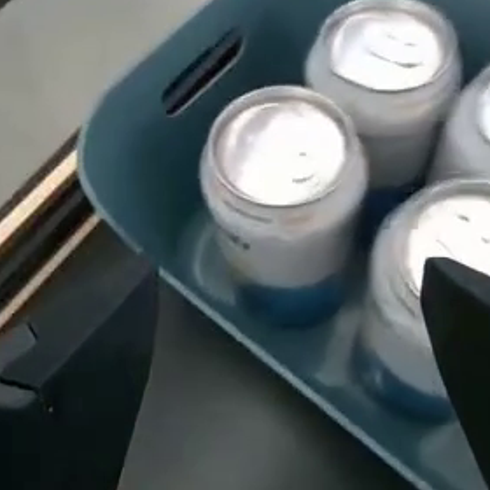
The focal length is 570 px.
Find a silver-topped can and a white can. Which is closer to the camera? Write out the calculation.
Silver-topped can: at (382, 58), depth: about 23.0 cm
White can: at (468, 221), depth: about 19.1 cm
Compare the depths: 19.1 < 23.0
Closer: white can
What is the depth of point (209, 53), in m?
0.28
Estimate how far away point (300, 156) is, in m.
0.21
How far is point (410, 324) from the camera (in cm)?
18.5
